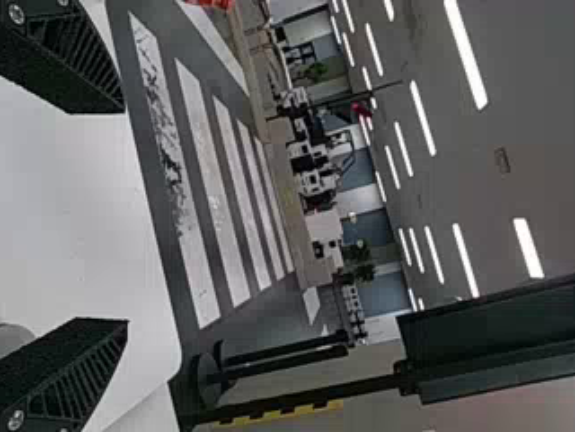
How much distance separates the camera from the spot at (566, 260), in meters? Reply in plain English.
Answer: The distance from the camera to the spot at (566, 260) is 3.265 m.
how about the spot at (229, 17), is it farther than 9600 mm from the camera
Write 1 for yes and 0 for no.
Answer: 0
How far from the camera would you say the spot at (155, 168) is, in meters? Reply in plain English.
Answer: The camera is separated from the spot at (155, 168) by 2.486 m.
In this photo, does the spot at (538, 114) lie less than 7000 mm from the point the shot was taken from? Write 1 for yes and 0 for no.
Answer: 1
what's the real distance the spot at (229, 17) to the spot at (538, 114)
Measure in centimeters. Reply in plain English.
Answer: Going straight from the spot at (229, 17) to the spot at (538, 114) covers 544.5 cm.
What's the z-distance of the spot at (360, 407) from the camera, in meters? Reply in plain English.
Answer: The spot at (360, 407) is at a depth of 2.171 m.
